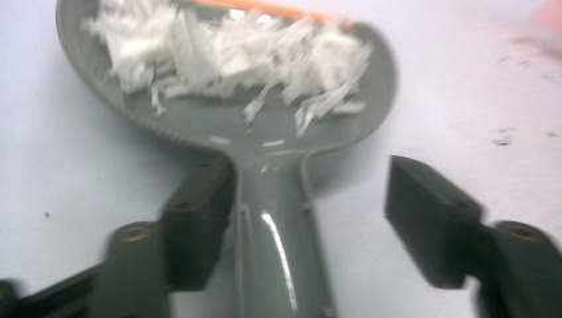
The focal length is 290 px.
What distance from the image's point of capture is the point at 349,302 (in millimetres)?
125

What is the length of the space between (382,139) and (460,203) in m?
0.117

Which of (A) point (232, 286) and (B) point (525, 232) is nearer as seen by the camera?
(B) point (525, 232)

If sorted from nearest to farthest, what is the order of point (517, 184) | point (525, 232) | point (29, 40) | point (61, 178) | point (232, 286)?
1. point (525, 232)
2. point (232, 286)
3. point (61, 178)
4. point (29, 40)
5. point (517, 184)

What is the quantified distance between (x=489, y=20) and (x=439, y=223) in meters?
0.344

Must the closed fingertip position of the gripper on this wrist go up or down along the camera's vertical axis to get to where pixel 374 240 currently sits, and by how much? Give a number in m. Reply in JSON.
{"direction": "down", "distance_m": 0.033}

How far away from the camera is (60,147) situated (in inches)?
5.15

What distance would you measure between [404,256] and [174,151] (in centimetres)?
12.4

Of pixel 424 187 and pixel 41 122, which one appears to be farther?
pixel 41 122

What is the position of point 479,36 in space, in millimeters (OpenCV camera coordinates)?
(197, -122, 283)

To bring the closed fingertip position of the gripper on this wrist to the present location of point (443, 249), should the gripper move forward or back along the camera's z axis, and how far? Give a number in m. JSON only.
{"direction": "back", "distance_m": 0.044}

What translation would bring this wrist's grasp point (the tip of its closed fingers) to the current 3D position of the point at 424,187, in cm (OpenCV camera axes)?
(2.9, 0.0, -3.7)

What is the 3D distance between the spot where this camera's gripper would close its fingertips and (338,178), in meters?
0.050

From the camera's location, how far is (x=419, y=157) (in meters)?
0.180

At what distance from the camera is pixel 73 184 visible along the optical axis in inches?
4.89

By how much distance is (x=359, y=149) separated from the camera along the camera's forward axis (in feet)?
0.565

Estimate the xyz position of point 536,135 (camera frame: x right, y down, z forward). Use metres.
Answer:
(0.196, -0.018, 0.220)

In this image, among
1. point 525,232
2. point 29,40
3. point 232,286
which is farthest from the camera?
point 29,40

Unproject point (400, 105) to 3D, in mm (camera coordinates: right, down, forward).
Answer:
(84, -38, 201)

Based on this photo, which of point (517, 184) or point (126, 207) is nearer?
point (126, 207)

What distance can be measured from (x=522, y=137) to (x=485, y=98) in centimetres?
3.9

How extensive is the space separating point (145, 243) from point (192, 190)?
19 mm

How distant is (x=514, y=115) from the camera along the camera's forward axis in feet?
0.744

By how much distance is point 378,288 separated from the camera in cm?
13.2

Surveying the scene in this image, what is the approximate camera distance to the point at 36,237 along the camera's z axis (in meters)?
0.111

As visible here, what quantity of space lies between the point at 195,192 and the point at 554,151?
26.7 centimetres

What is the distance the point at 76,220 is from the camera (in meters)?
0.117
